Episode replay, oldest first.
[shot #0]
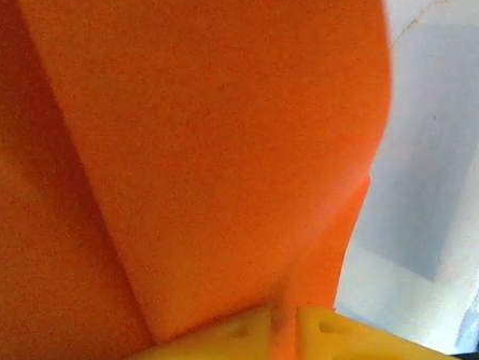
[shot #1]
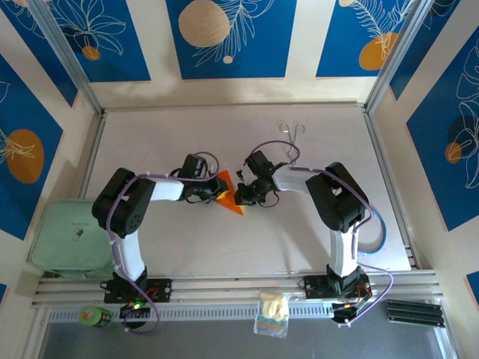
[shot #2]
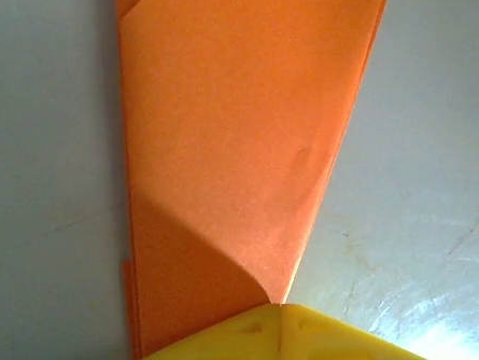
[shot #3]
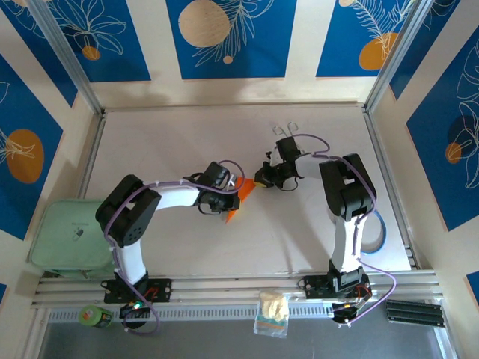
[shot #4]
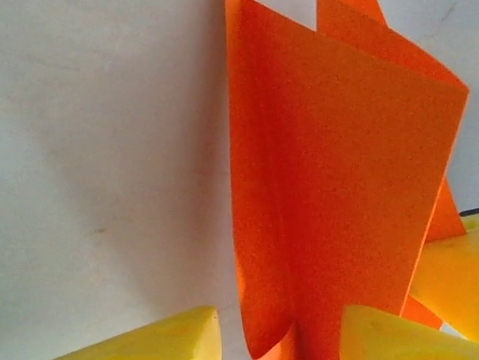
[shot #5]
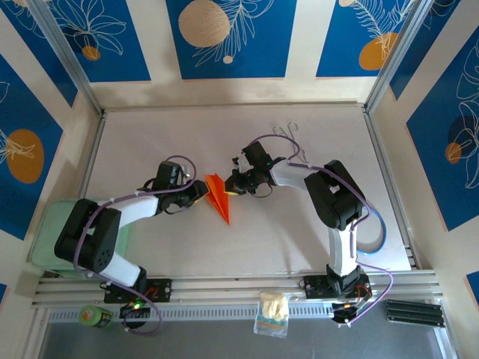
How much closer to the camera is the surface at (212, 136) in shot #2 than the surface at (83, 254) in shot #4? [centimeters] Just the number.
2.8
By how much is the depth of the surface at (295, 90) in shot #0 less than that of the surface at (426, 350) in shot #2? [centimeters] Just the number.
5.1
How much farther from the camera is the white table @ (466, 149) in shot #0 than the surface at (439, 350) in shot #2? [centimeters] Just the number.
4.2
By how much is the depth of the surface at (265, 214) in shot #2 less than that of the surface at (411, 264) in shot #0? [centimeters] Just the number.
8.3
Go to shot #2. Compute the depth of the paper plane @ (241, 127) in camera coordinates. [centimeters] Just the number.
8.1
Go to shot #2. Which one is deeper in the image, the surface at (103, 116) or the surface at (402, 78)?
surface at (402, 78)
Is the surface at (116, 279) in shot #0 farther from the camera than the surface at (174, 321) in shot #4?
No.
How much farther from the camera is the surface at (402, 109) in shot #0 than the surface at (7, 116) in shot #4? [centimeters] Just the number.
2.4
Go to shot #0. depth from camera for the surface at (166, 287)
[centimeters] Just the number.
7.0
